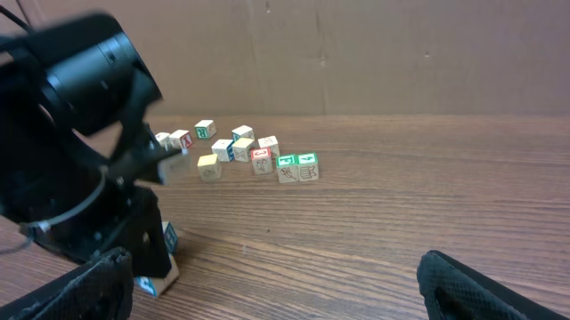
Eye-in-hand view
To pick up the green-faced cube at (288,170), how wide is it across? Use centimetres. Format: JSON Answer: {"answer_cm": 3.1}
